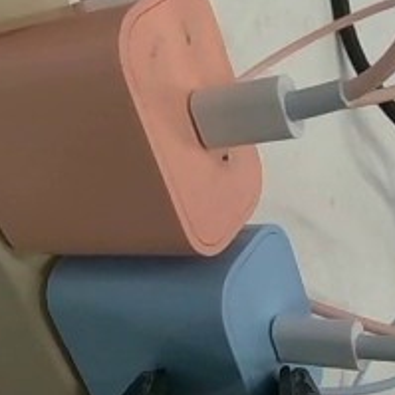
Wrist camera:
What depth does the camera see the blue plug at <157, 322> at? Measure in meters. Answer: 0.137 meters
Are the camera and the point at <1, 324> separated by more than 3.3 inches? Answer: Yep
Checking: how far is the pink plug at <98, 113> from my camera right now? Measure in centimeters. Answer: 11.8 centimeters
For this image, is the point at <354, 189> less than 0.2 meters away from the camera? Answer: Nope
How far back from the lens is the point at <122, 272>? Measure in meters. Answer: 0.142 meters
